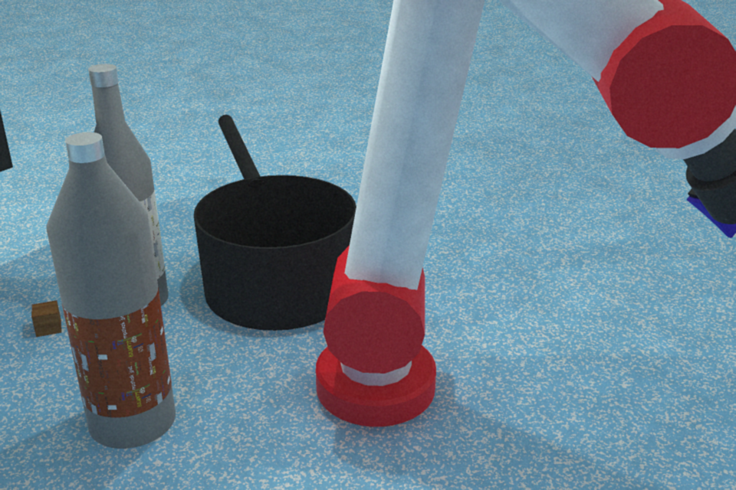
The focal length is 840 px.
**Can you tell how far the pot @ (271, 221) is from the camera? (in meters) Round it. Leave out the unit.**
1.15

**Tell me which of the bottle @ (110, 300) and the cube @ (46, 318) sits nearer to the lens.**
bottle

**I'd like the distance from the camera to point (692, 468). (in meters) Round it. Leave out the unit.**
0.81

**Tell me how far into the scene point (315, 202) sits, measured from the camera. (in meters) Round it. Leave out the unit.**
1.12

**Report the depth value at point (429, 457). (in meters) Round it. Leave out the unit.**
0.82

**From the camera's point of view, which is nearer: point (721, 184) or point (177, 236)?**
point (721, 184)

